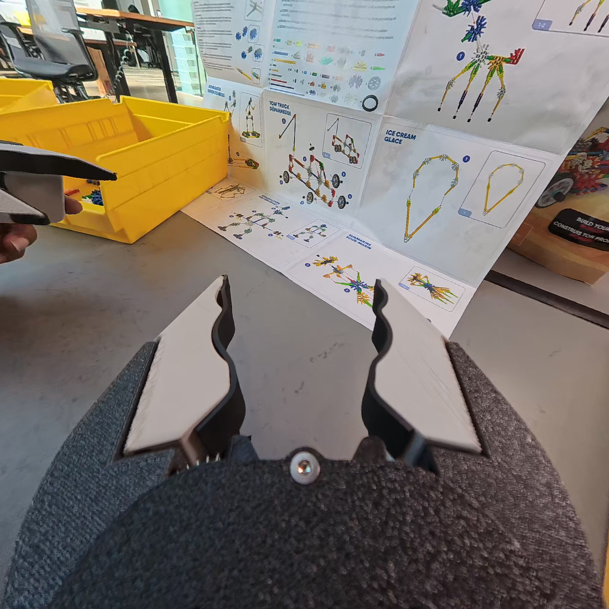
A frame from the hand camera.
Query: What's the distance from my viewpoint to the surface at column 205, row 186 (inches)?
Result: 17.0
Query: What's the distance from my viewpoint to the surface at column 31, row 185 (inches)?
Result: 8.3
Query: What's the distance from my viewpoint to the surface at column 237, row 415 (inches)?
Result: 2.9
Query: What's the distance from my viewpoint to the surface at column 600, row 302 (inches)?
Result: 12.3
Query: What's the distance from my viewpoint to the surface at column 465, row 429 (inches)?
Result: 2.5
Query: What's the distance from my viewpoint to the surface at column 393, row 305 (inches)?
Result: 4.3
